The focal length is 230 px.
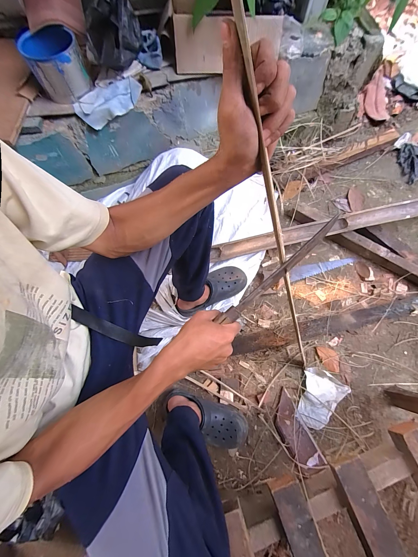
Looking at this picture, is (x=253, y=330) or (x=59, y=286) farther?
(x=253, y=330)

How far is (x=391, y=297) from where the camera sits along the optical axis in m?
0.853

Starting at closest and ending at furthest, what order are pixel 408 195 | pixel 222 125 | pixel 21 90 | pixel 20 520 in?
pixel 222 125, pixel 20 520, pixel 21 90, pixel 408 195

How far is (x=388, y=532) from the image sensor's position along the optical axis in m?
0.423

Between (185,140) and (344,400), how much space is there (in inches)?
44.41

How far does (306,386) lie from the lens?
2.486 feet

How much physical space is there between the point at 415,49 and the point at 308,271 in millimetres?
1371

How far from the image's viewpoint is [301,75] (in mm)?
864

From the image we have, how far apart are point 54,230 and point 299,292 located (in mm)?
815

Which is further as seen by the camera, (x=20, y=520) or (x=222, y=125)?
(x=20, y=520)

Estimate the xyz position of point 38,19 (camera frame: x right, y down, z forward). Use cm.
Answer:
(-48.7, -73.9, 64.2)

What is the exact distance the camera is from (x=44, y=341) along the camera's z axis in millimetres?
304

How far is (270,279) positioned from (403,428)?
466 millimetres

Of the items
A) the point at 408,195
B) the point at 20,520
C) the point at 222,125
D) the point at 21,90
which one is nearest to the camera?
the point at 222,125

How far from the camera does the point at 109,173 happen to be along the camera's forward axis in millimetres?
909

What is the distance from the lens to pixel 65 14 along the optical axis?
2.138 feet

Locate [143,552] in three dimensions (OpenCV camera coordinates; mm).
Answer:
(-91, 377, 310)

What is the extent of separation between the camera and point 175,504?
0.344m

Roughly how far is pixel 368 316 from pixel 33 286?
0.964 meters

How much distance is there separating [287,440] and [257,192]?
0.903m

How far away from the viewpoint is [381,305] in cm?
84.8

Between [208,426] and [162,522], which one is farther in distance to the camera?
[208,426]

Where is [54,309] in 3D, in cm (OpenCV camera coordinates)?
(-23.7, 4.7, 34.5)
